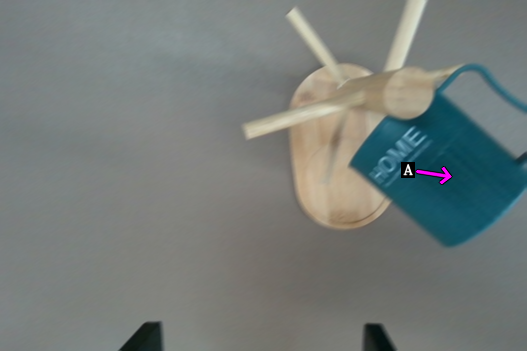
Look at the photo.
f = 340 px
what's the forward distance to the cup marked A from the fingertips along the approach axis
56 mm

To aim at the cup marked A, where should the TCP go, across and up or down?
right: 114 mm, up: 82 mm

